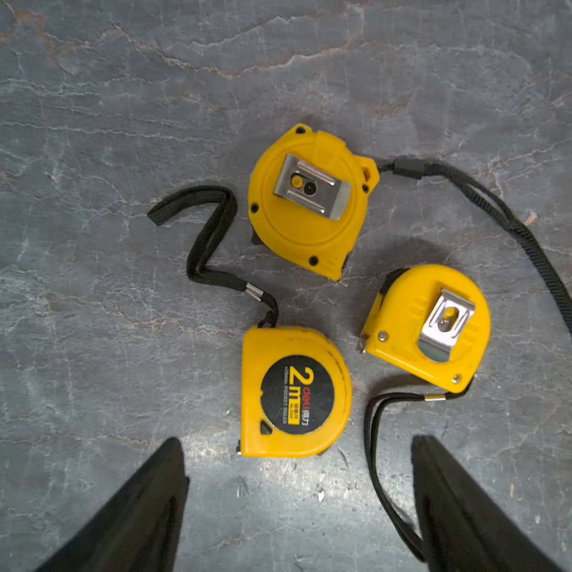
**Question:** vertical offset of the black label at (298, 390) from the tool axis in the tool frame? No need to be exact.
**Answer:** You'd move 1 inch down.

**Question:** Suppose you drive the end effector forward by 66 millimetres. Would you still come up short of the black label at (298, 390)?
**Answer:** No.

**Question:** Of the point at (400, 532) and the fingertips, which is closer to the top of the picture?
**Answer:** The fingertips are nearer the top of the picture than the point at (400, 532).

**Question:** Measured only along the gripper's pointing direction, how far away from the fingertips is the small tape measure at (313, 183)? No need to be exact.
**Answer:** Something like 4 inches.

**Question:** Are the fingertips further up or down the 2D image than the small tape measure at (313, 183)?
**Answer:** In the 2D image, the fingertips appear further down.

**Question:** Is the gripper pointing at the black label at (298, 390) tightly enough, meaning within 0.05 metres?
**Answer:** Yes.

